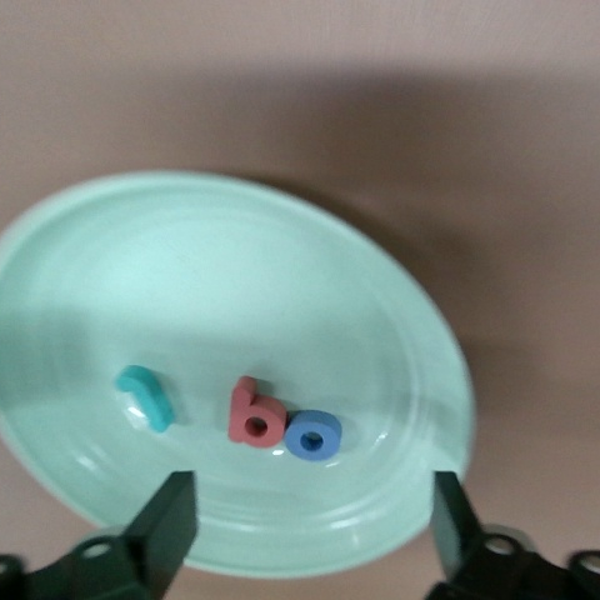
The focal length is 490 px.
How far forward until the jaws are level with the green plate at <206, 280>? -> 2.2 cm
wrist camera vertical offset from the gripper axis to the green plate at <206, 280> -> up: 7.0 cm
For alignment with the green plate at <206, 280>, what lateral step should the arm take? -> left: 4.1 cm
